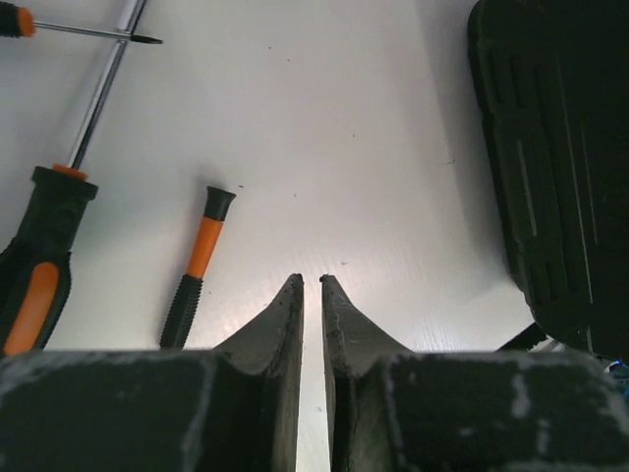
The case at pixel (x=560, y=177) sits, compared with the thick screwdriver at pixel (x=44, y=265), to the right in the photo.
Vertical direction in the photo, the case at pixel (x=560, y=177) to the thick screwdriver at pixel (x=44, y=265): down.
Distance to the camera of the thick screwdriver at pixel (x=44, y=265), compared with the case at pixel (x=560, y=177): closer.
